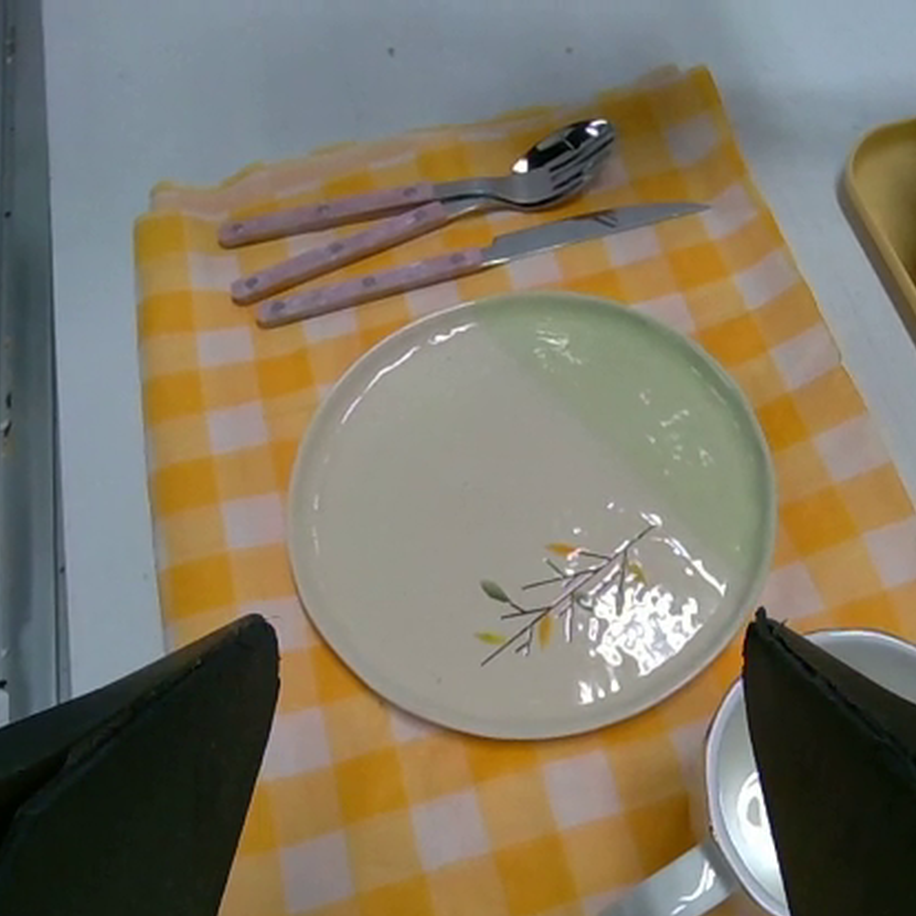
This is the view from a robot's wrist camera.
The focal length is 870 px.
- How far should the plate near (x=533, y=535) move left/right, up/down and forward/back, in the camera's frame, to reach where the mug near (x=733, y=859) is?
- Right 2.1 in, down 3.3 in, back 5.9 in.
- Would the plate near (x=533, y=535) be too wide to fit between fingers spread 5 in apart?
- Yes.
